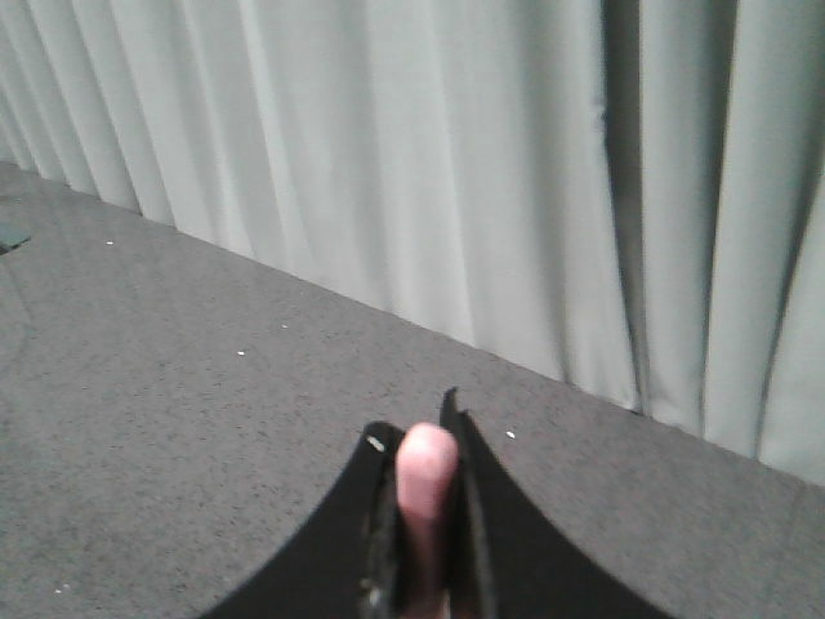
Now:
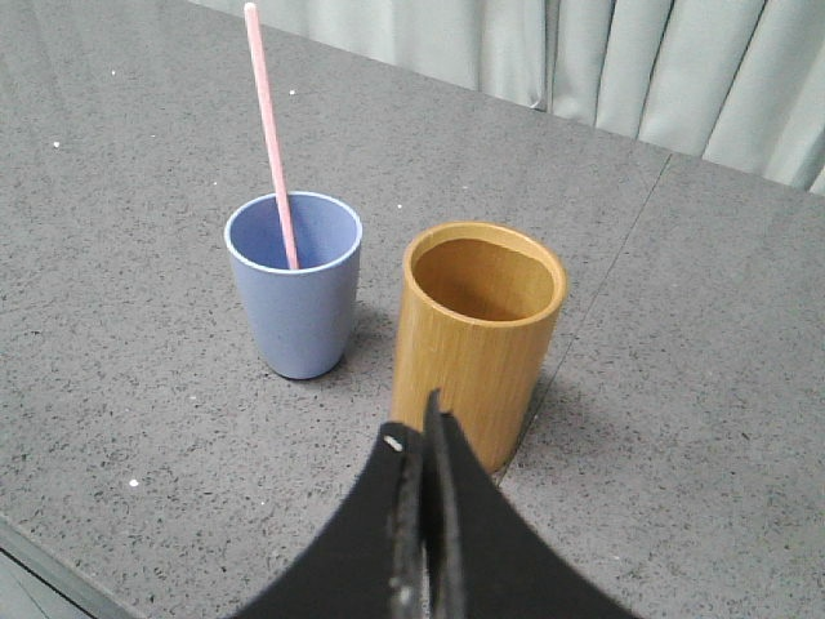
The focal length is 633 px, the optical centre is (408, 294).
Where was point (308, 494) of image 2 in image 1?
out of view
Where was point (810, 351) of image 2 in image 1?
out of view
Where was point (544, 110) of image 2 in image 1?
[641, 413]
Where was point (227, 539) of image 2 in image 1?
out of view
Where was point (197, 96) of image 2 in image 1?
[275, 404]
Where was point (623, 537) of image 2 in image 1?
out of view
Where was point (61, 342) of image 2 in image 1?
out of view
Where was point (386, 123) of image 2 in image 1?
hidden
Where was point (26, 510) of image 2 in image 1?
out of view
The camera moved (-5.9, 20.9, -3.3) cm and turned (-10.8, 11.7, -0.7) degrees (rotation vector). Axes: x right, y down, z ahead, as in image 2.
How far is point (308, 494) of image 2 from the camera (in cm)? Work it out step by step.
Match in image 1: out of view, so can't triangulate
Estimated depth ≈ 36.0 cm
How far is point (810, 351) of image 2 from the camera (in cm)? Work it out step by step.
Match in image 1: out of view, so can't triangulate
Estimated depth ≈ 48.0 cm
